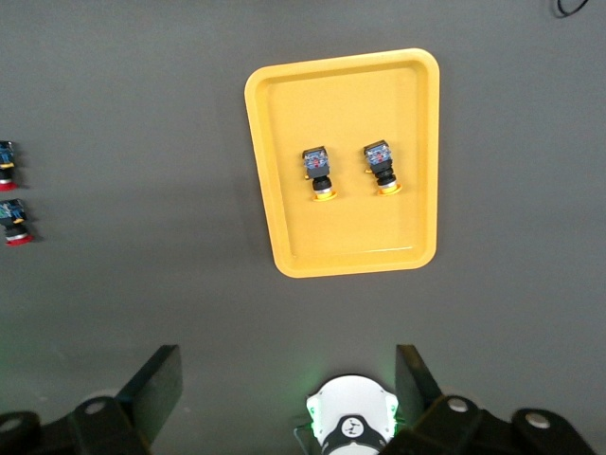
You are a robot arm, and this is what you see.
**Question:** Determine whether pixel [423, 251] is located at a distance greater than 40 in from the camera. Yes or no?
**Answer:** No

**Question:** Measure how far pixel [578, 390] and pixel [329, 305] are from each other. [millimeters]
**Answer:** Roughly 543 mm

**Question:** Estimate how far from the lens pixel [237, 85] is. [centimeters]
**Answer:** Roughly 53.2 cm

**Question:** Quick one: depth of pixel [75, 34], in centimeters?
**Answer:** Roughly 51.5 cm

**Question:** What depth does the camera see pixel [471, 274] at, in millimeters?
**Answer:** Roughly 640 mm

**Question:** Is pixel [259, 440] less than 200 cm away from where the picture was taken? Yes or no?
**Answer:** Yes

